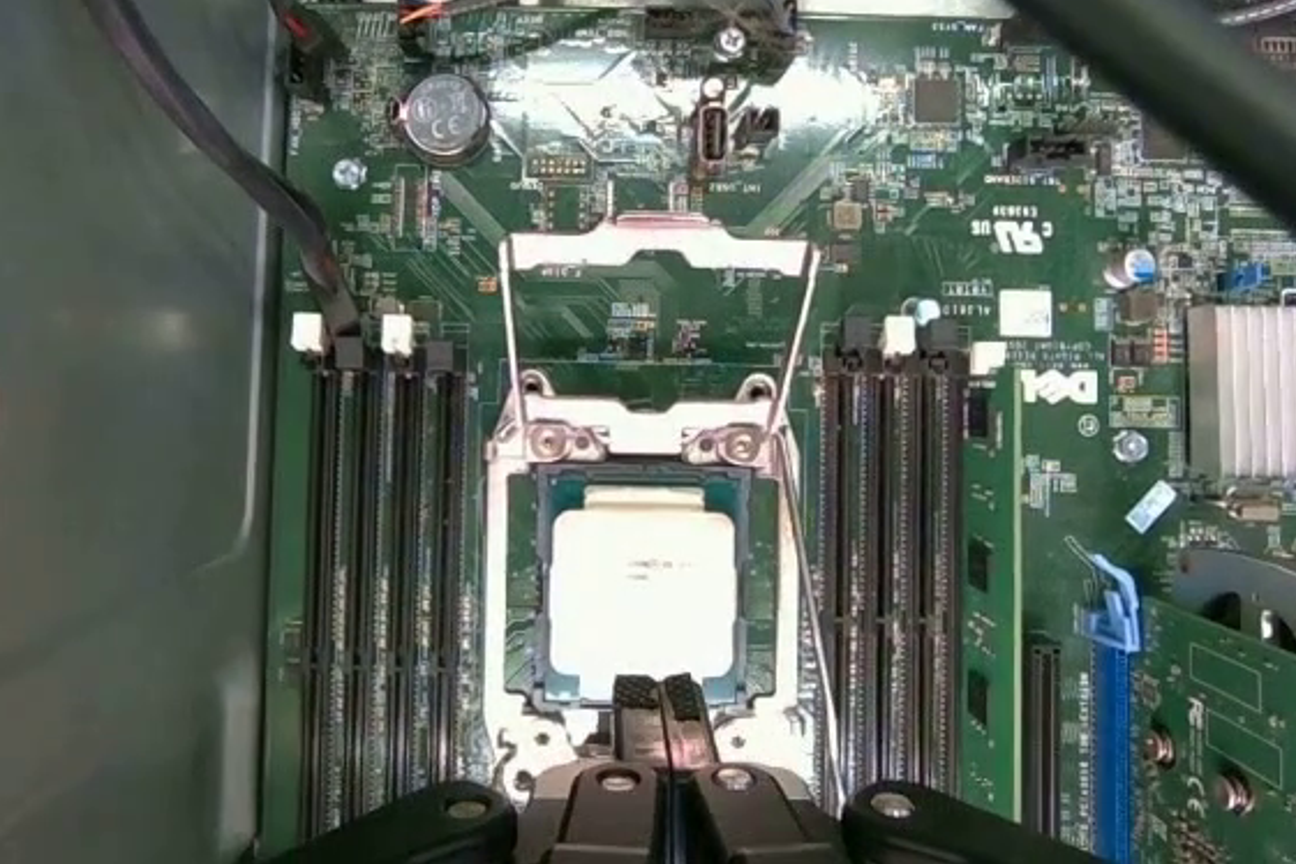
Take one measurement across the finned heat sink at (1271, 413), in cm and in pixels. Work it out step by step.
True span ~ 4.1 cm
Opposite edges: (1271, 306), (1271, 477)
Apparent span = 477 - 306 = 171 px
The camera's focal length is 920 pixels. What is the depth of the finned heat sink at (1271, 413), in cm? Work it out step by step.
Distance = focal length * true span / apparent span = 920 * 4.1 / 171 = 22.1 cm
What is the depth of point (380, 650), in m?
0.219
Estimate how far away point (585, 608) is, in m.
0.213
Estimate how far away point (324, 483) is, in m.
0.218
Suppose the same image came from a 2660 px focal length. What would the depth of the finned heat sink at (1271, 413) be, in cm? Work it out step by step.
Distance = focal length * true span / apparent span = 2660 * 4.1 / 171 = 63.8 cm
